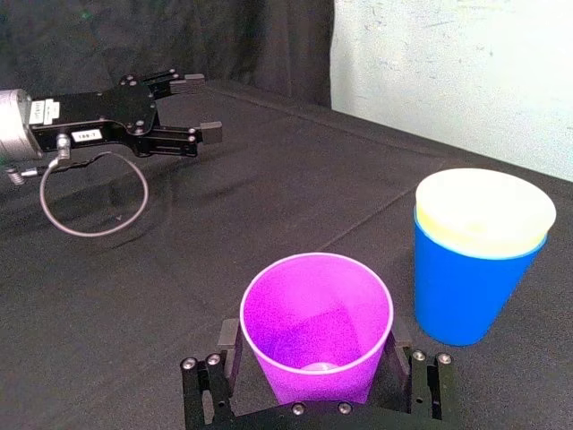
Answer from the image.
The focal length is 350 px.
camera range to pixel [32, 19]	56.7 cm
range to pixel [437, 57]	66.4 cm
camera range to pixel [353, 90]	87.0 cm
